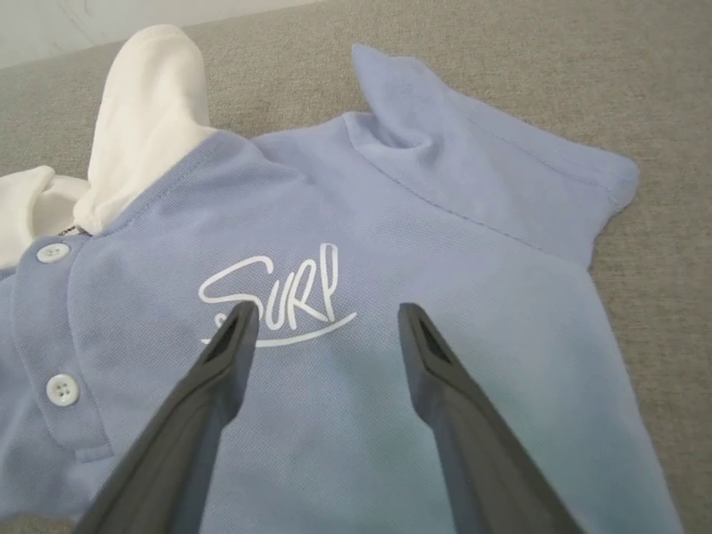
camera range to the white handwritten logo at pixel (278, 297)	13 centimeters
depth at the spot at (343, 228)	15 centimeters
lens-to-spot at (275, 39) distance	29 centimeters
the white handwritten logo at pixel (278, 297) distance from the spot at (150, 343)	5 centimeters
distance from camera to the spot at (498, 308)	12 centimeters
